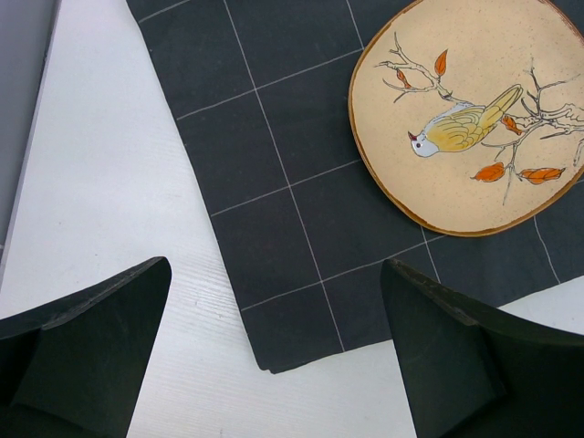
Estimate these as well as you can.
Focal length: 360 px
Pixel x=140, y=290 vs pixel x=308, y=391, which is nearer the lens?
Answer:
pixel x=140, y=290
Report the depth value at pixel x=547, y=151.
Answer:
~29.4 cm
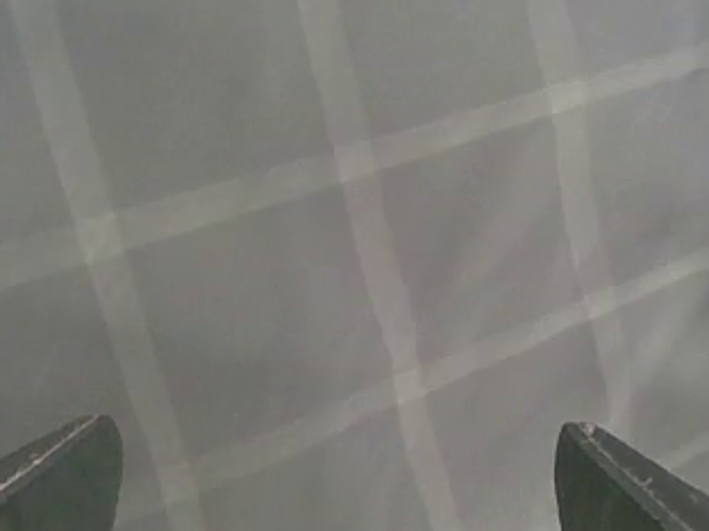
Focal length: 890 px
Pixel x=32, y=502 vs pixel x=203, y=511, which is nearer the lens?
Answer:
pixel x=32, y=502
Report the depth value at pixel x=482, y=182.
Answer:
~35.5 cm
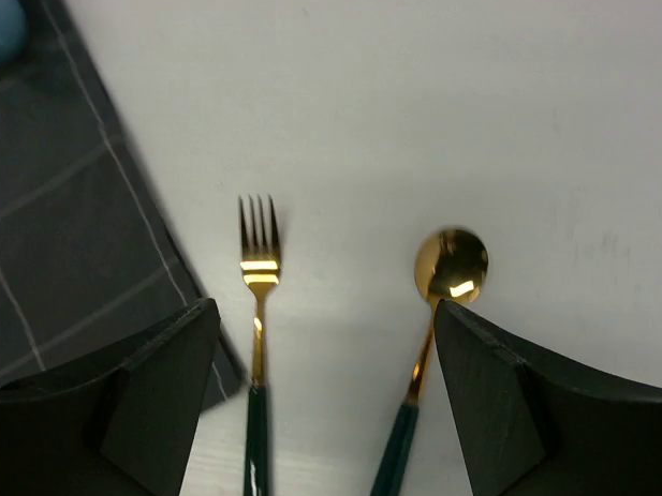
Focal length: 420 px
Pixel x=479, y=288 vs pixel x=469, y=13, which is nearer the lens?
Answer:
pixel x=479, y=288
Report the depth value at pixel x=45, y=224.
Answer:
~26.1 cm
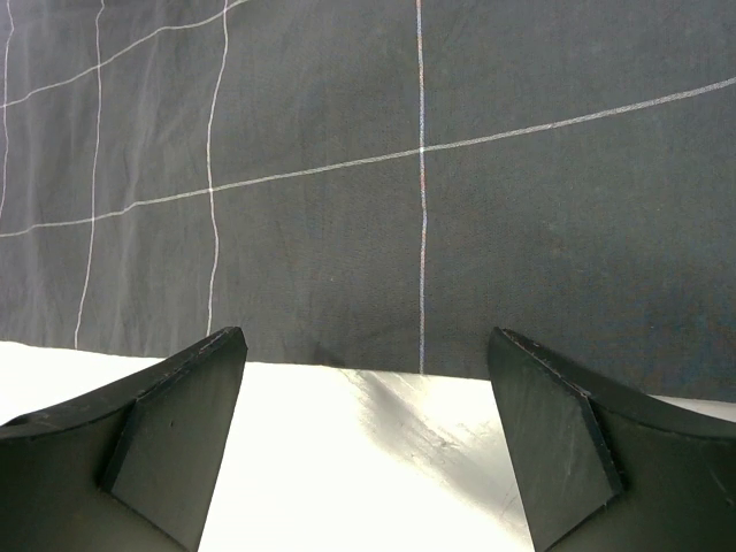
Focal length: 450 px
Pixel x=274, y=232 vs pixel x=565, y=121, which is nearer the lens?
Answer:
pixel x=565, y=121
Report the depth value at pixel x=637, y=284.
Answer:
~13.3 cm
